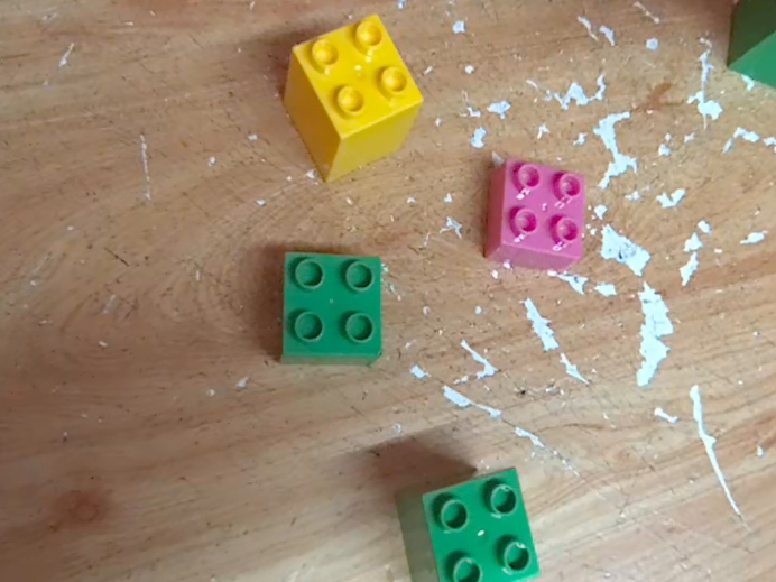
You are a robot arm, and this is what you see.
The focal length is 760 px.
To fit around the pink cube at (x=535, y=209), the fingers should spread 0.035 m.
